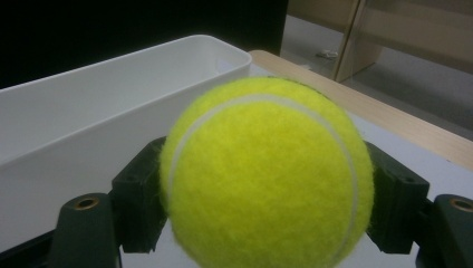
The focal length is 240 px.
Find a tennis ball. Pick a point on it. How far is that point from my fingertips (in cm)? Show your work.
Where the fingertips would meet: at (255, 148), depth: about 11.2 cm
Tennis ball: at (267, 171), depth: about 6.0 cm
Ahead = object depth - fingertip depth = 6.0 - 11.2 = -5.2 cm
Right of the fingertips: about -0.1 cm
Down from the fingertips: about 0.3 cm
Total distance = sqrt(ahead^2 + right^2 + down^2) = sqrt((-5.2)^2 + (-0.1)^2 + 0.3^2) = 5.2 cm
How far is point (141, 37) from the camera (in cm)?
109.7
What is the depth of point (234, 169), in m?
0.060
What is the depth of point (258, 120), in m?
0.060
